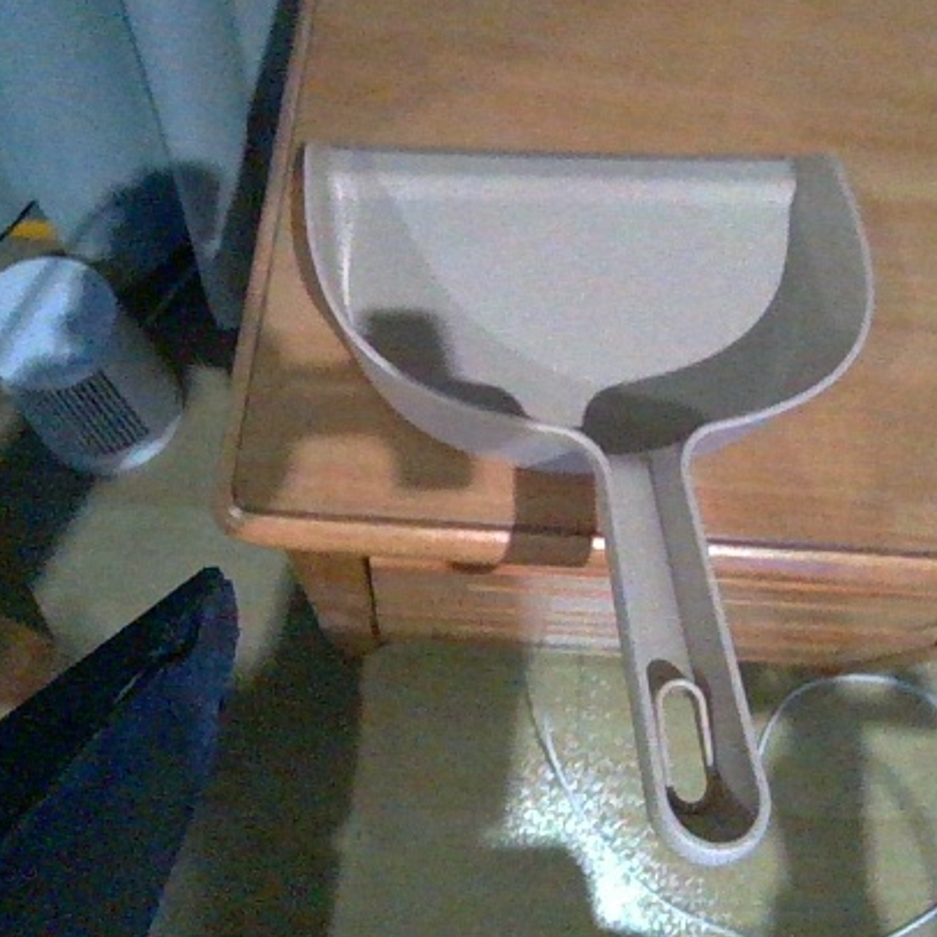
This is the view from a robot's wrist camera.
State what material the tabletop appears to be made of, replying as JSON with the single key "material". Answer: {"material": "wood"}
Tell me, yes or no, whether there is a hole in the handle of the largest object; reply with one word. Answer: Yes
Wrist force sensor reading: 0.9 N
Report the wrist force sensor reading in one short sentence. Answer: The wrist force sensor reads 0.9 N.
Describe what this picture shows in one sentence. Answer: A light grey dustpan lies on a wooden table with its handle sticking out over the edge, with a white cylindrical object and a dark blue item off to the left.
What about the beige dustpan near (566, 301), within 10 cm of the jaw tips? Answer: No
